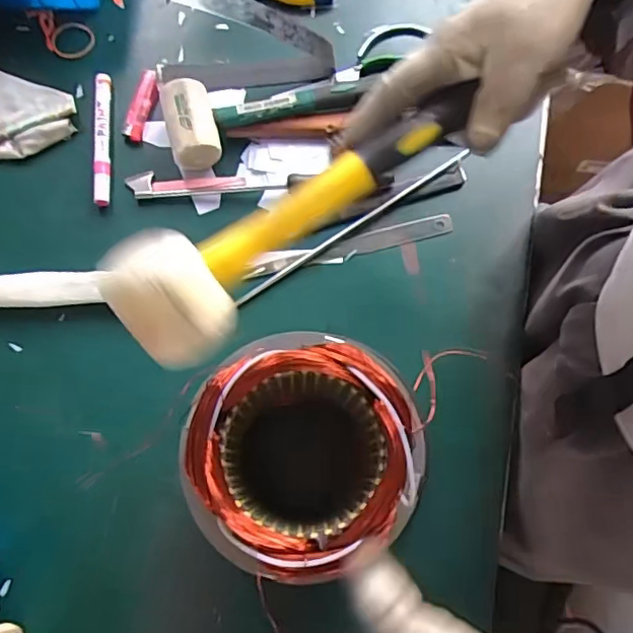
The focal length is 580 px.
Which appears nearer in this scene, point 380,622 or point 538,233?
point 380,622

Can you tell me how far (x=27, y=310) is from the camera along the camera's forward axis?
1.797ft

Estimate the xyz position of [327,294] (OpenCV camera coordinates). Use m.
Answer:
(0.010, -0.021, 0.557)

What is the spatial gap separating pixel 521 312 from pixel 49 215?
0.49 metres

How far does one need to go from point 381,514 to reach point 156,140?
446 millimetres

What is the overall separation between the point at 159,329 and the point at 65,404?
0.32 meters

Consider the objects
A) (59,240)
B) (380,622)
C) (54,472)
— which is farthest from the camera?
(59,240)

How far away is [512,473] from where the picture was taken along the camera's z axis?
51.9cm

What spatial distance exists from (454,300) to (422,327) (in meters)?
0.04

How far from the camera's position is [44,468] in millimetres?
528

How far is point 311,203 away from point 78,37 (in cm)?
49.9

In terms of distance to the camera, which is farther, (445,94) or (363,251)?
(363,251)

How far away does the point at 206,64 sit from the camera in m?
0.62

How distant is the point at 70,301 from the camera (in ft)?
1.78

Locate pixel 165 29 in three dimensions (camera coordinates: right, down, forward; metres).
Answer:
(-0.165, -0.314, 0.630)

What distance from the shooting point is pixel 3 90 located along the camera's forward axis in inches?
23.77

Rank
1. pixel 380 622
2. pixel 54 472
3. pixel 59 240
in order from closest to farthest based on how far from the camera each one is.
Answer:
pixel 380 622, pixel 54 472, pixel 59 240

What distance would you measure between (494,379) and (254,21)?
1.332 feet

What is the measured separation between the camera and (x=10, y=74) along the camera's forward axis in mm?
610

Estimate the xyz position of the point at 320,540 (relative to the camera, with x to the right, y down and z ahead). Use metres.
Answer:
(0.002, 0.137, 0.352)

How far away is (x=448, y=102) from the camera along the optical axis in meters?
0.31

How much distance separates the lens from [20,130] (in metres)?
0.59

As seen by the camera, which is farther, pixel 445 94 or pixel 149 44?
pixel 149 44
